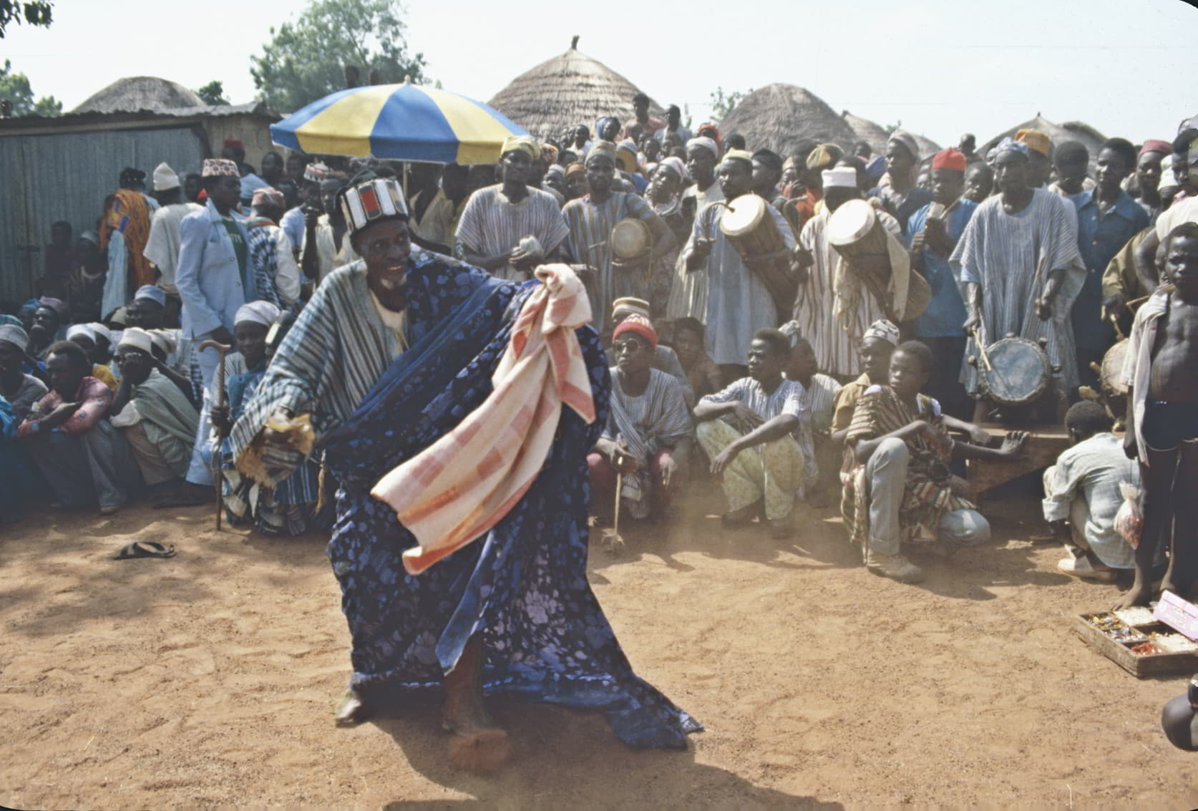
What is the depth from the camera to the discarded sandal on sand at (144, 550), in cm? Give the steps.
Opposite edges: (114, 554), (175, 552)
True size across the view ≈ 37.6 cm
Apparent size = √((175 − 114)² + (554 − 552)²) = 61 px
Focal length ≈ 1070 px
Depth = focal length × true size ÷ apparent size = 1070 × 37.6 ÷ 61 = 659.5 cm
